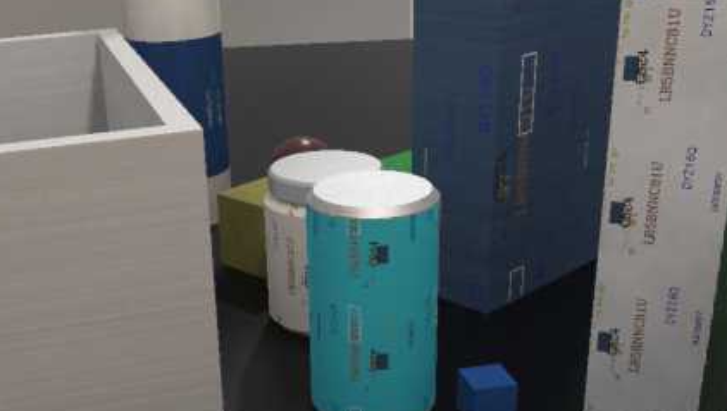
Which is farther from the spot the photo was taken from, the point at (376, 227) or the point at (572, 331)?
The point at (572, 331)
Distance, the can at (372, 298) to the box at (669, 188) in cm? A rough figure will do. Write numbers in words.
Fourteen centimetres
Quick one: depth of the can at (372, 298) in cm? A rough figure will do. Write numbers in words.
Forty-eight centimetres
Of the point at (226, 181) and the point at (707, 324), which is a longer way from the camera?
The point at (226, 181)
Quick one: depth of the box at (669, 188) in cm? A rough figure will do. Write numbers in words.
Forty-seven centimetres
